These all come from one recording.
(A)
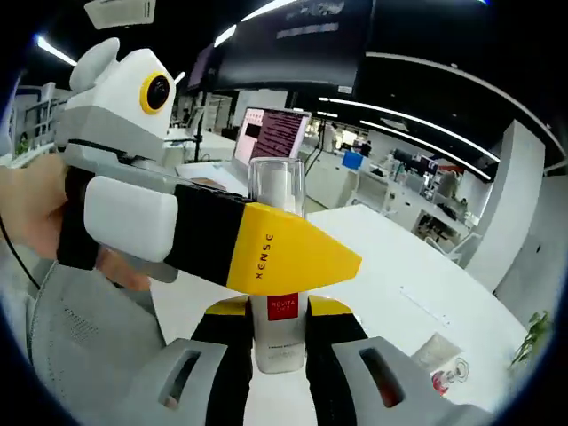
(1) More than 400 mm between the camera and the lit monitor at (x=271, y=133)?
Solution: Yep.
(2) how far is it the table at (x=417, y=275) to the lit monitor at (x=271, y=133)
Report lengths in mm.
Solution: 729
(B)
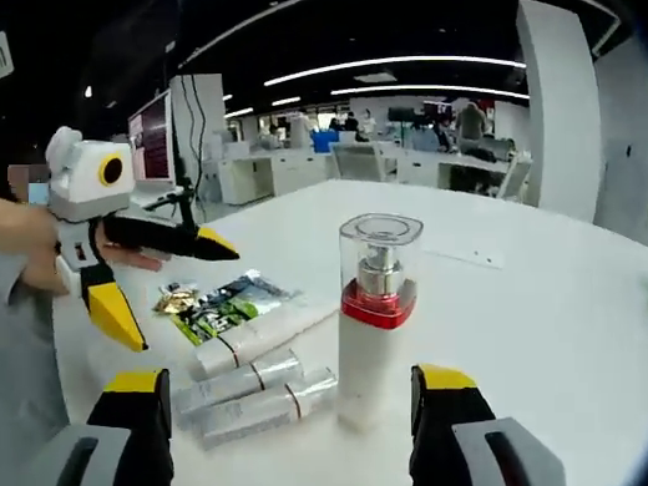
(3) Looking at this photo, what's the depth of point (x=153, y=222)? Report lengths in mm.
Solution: 209
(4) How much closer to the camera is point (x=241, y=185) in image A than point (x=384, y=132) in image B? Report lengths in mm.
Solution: 5017
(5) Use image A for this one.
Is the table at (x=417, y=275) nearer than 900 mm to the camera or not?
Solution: Yep.
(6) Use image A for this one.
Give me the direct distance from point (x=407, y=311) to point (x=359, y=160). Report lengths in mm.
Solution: 2668
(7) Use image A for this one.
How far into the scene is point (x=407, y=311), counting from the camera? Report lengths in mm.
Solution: 383
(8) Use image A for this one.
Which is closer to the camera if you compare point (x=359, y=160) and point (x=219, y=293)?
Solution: point (x=219, y=293)
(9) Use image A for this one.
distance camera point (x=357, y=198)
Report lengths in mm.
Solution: 2085
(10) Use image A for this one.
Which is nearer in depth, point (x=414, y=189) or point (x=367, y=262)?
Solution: point (x=367, y=262)
